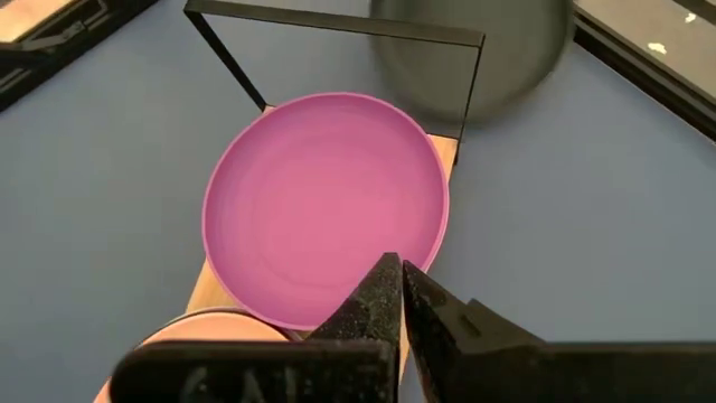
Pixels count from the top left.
Of the surface at (224, 87) and the surface at (580, 310), the camera is farther from the surface at (224, 87).
In the comparison between the surface at (86, 259) and the surface at (505, 244), the closer to the camera is the surface at (505, 244).
From the surface at (580, 310) to the purple plate near (324, 213) it is 0.23 metres.
The estimated depth of the purple plate near (324, 213) from the camera is 0.29 metres.
When the surface at (435, 138) and the surface at (78, 22) are compared by distance to the camera, the closer is the surface at (435, 138).
In this image, the depth of the surface at (156, 118) is roughly 0.44 metres.
The distance separating the surface at (156, 118) and the surface at (224, 87) is roughly 0.09 metres.
The distance separating the surface at (86, 259) and the surface at (78, 22) is roughly 0.33 metres.
